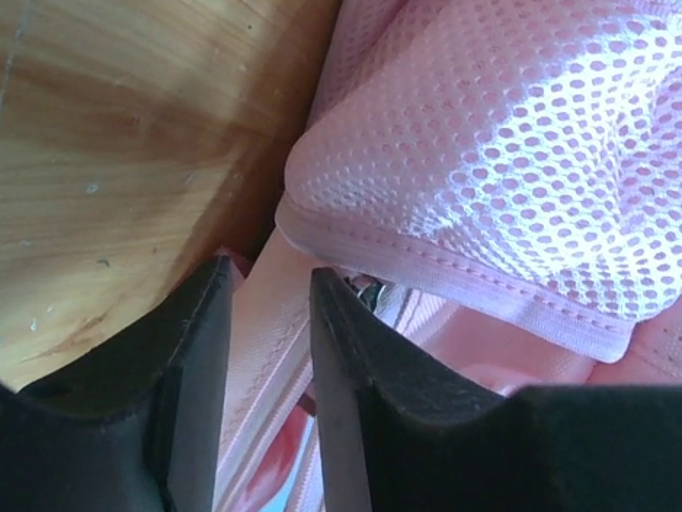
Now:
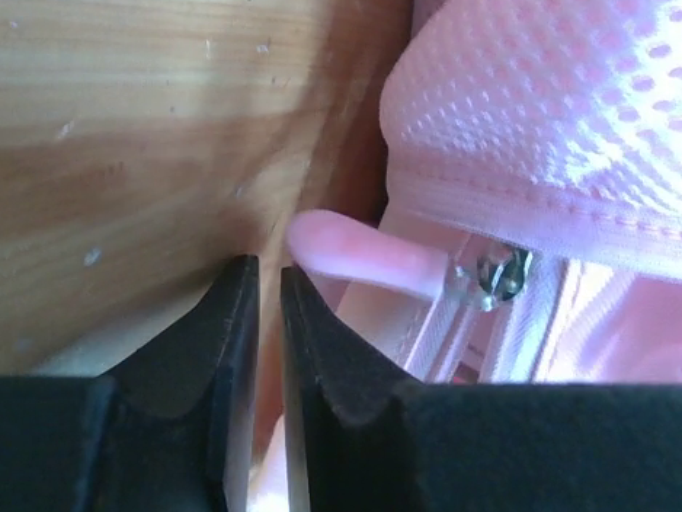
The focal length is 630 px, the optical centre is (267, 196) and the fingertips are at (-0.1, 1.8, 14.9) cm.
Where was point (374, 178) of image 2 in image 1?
[264, 208]
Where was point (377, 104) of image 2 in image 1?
[286, 154]
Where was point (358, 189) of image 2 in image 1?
[253, 213]
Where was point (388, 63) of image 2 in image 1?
[300, 117]
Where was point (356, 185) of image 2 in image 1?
[253, 209]
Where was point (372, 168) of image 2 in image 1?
[266, 199]
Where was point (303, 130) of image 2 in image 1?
[238, 145]
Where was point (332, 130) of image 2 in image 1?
[253, 155]
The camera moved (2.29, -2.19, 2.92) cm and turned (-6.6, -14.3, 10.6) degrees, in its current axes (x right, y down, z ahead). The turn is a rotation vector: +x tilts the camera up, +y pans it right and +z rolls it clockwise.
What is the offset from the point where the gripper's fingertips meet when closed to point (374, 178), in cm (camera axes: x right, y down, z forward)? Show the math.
In image 1: (264, 208)
Lens distortion: small
Corrected for the turn = (264, 208) rotated by (6.6, 14.3, -10.6) degrees = (419, 120)
Disparity in y = 120 - 178 = -58 px
Pixels from centre = 120 - 196 = -76 px
Depth = (focal length * move down - pixels from centre * move ahead) / disparity = (630 * (-2.19) - (-76) * 2.92) / (-58) = (-1379.7 - (-221.92)) / (-58) = -1157.78 / (-58) = 20.0 cm
Right of the camera = (x - centre x) * depth / focal length = (374 - 267) * 20.0 / 630 = 3.4 cm
Down from the camera = (y - centre y) * depth / focal length = (178 - 196) * 20.0 / 630 = -0.6 cm
Offset = (right, down, depth) - fingertips = (3.4, -0.6, 20.0) - (-0.1, 1.8, 14.9) = (3.5, -2.4, 5.1) cm
Would the fingertips close on that exact spot? no
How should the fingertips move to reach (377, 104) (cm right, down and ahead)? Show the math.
In image 1: (286, 154)
Lens distortion: small
Corrected for the turn = (286, 154) rotated by (6.6, 14.3, -10.6) degrees = (433, 59)
Disparity in x = 433 - 377 = 56 px
Pixels from centre = 433 - 267 = 166 px
Depth = (focal length * move right - pixels from centre * move ahead) / disparity = (630 * 2.29 - 166 * 2.92) / 56 = (1442.7 - 484.72) / 56 = 957.98 / 56 = 17.1 cm
Right of the camera = (x - centre x) * depth / focal length = (377 - 267) * 17.1 / 630 = 3.0 cm
Down from the camera = (y - centre y) * depth / focal length = (104 - 196) * 17.1 / 630 = -2.5 cm
Offset = (right, down, depth) - fingertips = (3.0, -2.5, 17.1) - (-0.1, 1.8, 14.9) = (3.1, -4.3, 2.2) cm
Would the fingertips close on that exact spot? no
